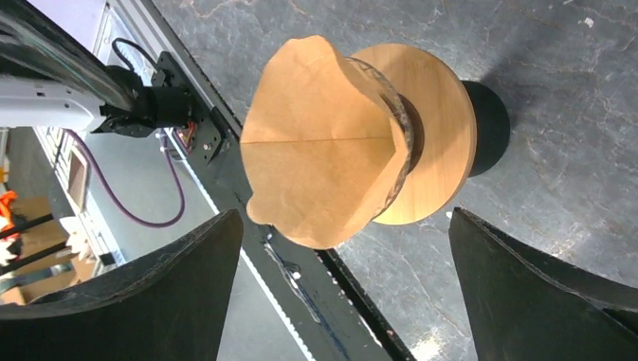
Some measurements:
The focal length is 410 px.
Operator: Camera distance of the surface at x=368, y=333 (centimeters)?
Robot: 49.2
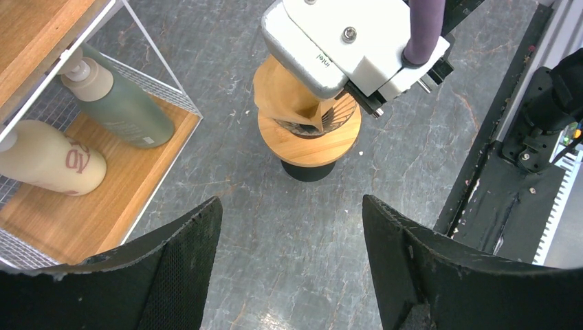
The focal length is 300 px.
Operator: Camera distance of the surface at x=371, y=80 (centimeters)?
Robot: 11.7
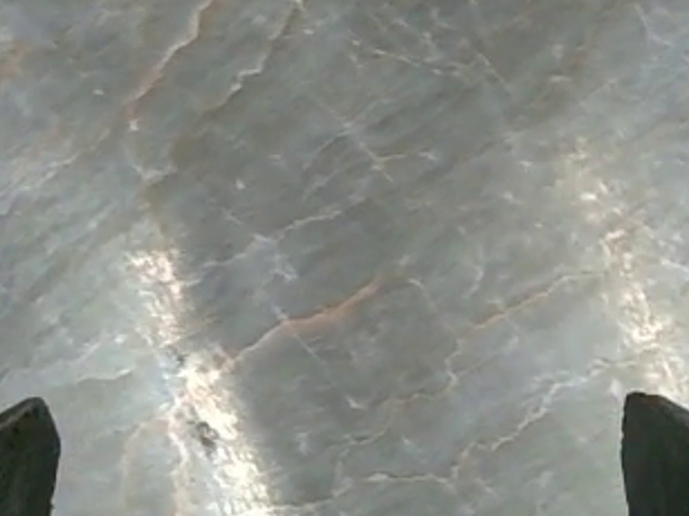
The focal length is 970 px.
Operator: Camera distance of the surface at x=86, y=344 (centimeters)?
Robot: 30.7
